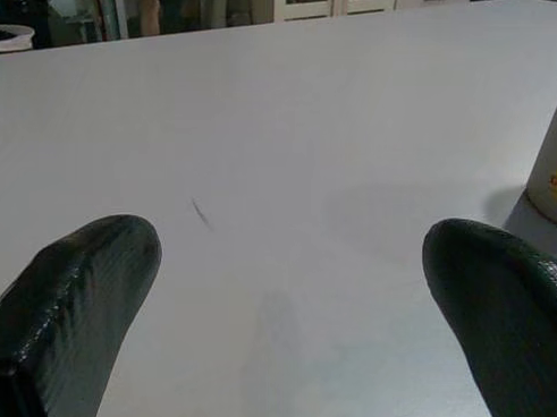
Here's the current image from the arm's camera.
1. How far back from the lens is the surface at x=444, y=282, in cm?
10.1 cm
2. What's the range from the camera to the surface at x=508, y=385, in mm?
78 mm
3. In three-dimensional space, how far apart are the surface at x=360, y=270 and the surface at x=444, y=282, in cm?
12.7 cm
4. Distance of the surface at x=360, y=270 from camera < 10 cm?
No
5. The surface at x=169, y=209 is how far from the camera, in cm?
26.7 cm
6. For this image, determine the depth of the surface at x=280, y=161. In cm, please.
32.0 cm
